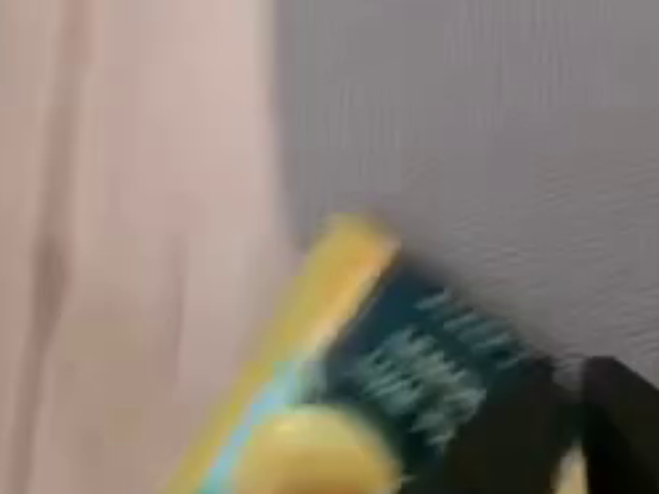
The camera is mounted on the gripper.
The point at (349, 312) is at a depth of 5.4 inches.
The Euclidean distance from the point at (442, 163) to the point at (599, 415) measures 2.4 inches.
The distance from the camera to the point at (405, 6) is 5.5 inches.
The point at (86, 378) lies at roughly 6.6 inches from the camera.
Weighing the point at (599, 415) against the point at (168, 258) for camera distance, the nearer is the point at (599, 415).
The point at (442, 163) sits 5.4 inches from the camera.
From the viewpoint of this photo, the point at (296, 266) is 5.9 inches away.
